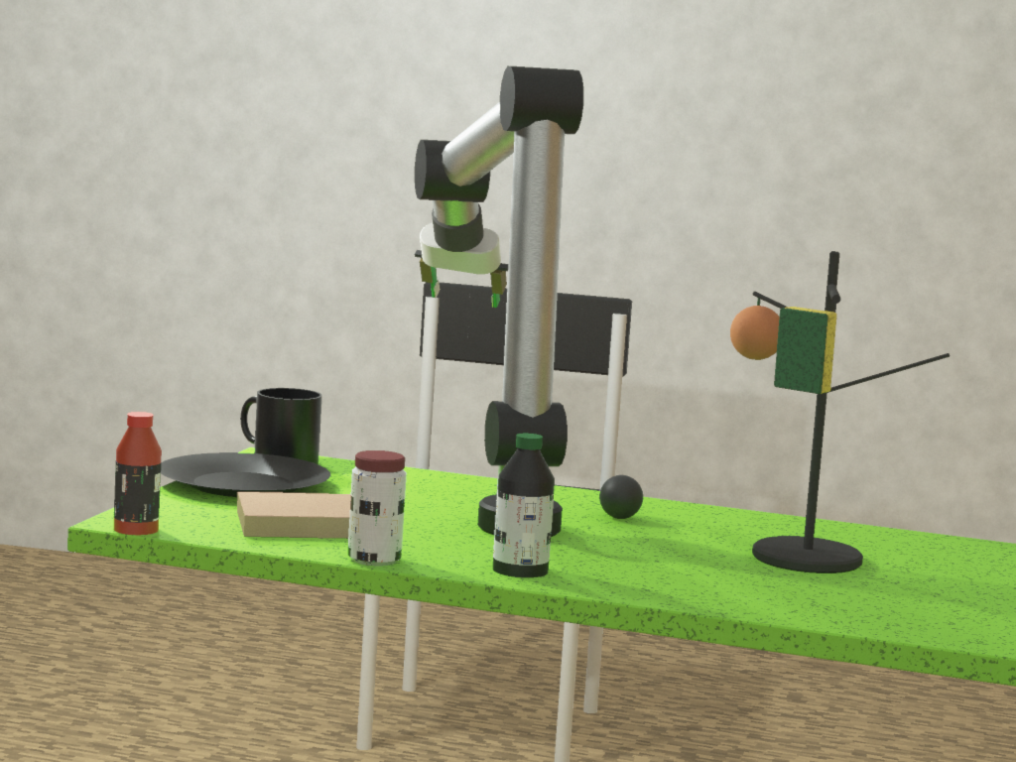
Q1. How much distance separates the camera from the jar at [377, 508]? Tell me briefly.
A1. Looks like 2.46 meters.

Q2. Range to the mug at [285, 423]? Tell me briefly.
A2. It's 2.93 meters away.

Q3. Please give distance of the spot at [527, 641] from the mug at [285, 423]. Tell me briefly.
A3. Around 2.05 meters.

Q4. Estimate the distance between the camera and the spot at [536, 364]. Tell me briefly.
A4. 2.64 meters.

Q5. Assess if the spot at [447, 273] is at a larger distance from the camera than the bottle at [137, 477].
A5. yes

